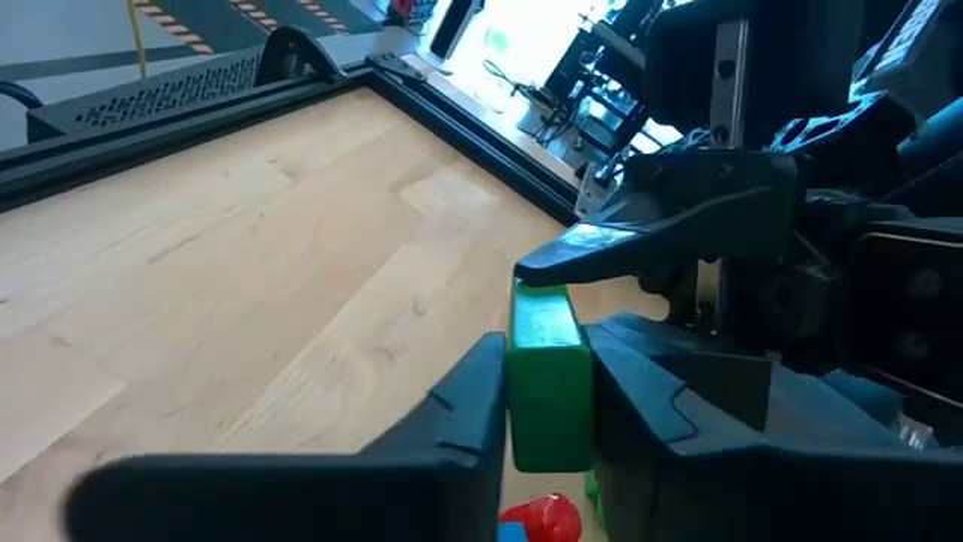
The width across the smooth green block located at (549, 354) works out to 1.5 centimeters.
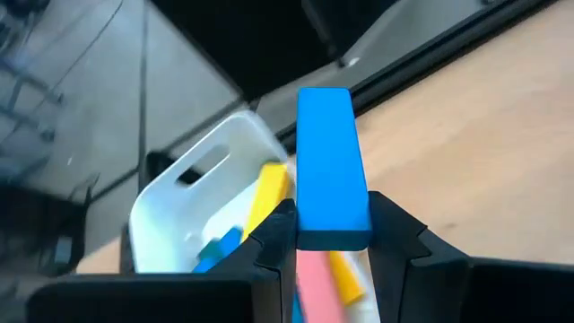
The width across the thin blue block located at (332, 183) works out to 2.3 centimeters.
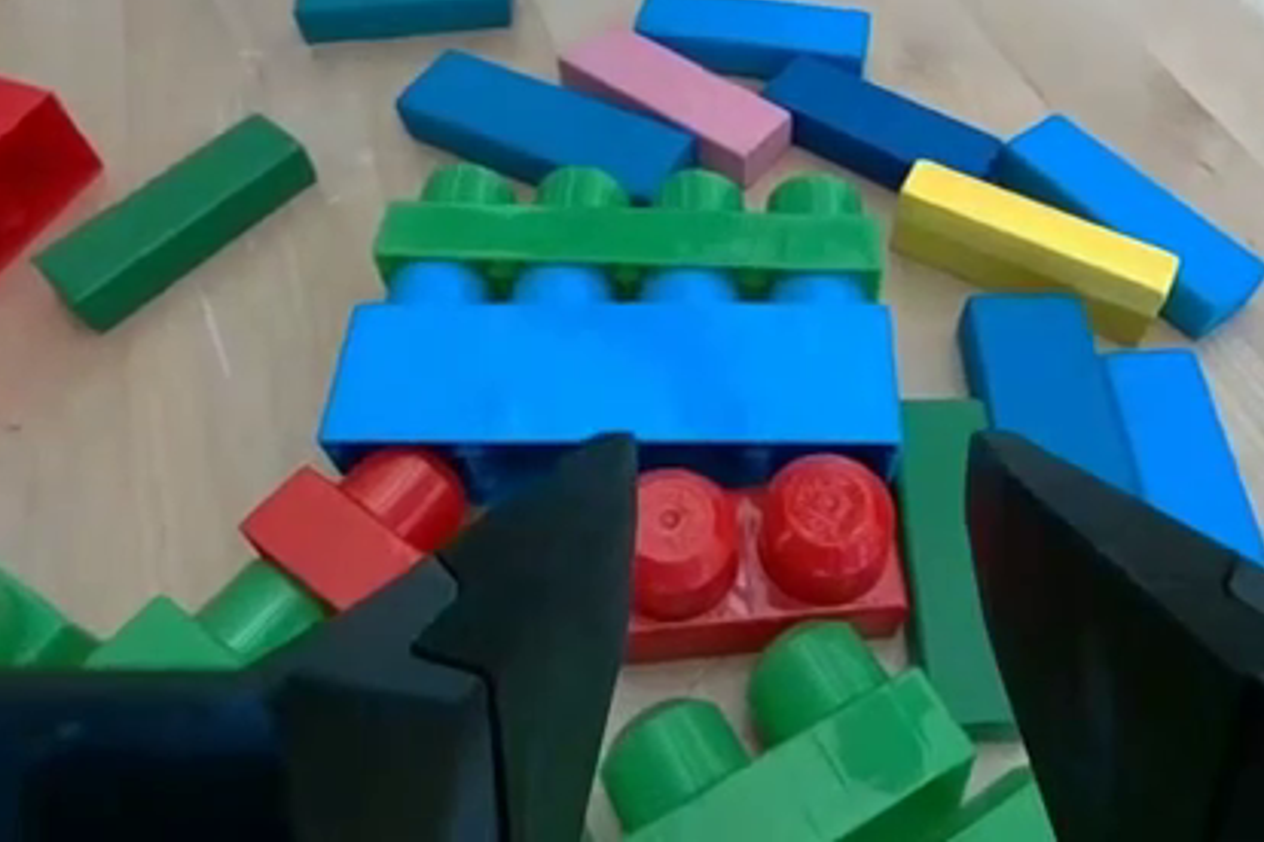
The width across the long green block located at (129, 251) works out to 2.6 centimeters.
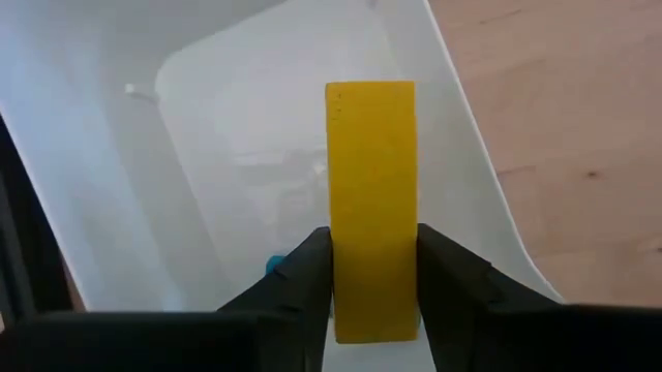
The width across the yellow bar located at (370, 107) works out to 2.4 centimeters.
